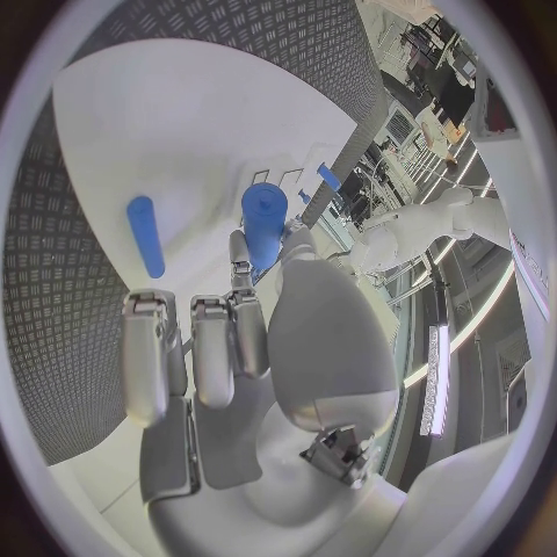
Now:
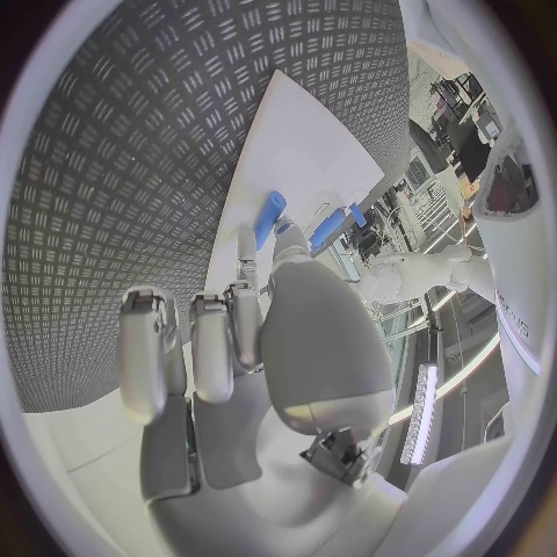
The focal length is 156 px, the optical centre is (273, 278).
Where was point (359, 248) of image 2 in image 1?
[351, 216]
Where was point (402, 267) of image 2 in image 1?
[396, 225]
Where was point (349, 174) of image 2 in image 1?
[294, 122]
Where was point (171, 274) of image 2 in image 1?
[94, 314]
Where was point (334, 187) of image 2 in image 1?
[276, 145]
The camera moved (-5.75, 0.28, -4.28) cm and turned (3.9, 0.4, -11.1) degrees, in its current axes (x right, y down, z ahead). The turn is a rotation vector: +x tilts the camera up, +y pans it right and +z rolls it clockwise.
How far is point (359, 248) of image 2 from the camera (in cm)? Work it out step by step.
Same point in image 1: (351, 216)
Lens distortion: too large to triangulate
Depth ≈ 169.3 cm
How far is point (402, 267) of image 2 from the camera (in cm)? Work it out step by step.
Same point in image 1: (396, 225)
Lens distortion: too large to triangulate
Depth ≈ 36.1 cm
